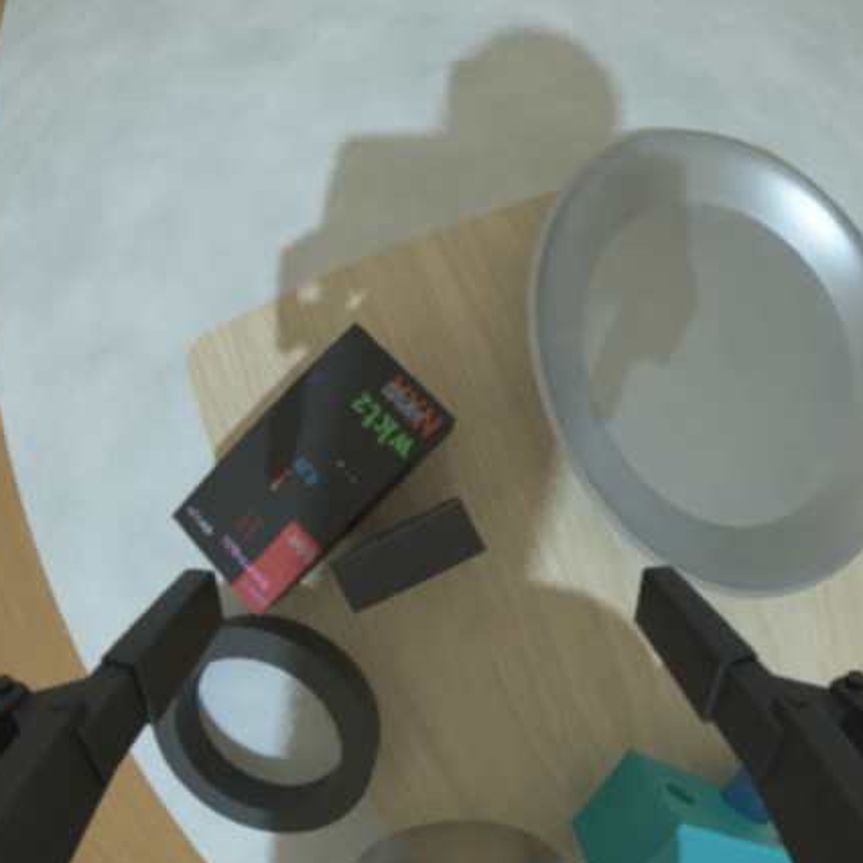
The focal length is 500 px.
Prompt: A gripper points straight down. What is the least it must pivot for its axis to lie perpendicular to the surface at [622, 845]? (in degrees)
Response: 90

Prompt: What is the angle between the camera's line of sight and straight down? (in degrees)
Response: 7

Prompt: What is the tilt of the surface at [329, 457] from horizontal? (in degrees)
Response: 0

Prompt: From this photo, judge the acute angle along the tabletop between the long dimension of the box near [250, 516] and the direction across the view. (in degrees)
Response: 45

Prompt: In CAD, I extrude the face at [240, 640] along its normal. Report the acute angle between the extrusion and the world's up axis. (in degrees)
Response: 0

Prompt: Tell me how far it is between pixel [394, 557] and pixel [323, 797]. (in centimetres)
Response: 12

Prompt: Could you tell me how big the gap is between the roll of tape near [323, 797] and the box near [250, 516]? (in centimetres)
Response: 1

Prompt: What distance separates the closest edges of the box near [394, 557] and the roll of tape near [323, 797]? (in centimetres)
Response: 3

